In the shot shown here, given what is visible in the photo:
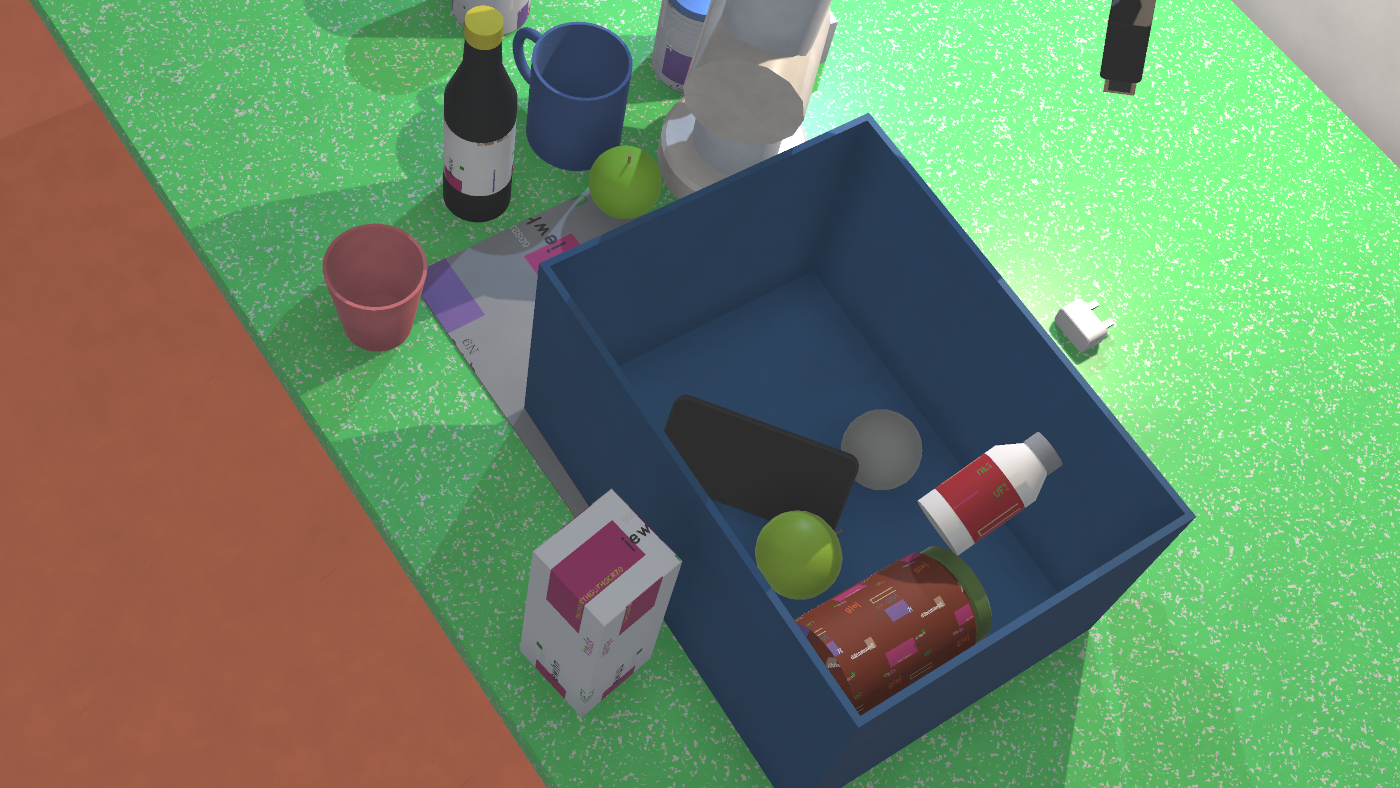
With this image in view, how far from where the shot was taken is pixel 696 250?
52.50 inches

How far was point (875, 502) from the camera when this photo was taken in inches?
55.26

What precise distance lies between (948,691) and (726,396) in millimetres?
356

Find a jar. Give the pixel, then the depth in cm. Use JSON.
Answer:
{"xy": [898, 625], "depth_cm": 118.6}

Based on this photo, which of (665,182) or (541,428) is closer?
(541,428)

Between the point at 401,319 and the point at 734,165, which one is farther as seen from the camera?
the point at 734,165

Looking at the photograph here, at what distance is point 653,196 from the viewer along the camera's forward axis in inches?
58.17

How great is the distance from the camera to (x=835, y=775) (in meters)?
1.21

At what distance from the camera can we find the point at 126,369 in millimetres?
2346

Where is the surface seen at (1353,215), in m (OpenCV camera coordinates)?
(0.633, -0.173, 1.633)

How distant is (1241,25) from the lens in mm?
1736

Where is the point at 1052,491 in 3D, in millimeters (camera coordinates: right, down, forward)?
(277, 77, 1325)

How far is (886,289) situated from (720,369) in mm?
157

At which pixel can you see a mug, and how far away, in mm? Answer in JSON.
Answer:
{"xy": [580, 74], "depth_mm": 1542}

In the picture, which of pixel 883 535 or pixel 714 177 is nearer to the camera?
pixel 883 535

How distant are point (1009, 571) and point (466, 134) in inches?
22.56

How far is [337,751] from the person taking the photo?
6.992 ft

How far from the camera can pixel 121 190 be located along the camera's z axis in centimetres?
248.4

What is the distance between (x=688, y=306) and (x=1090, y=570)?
0.39 meters
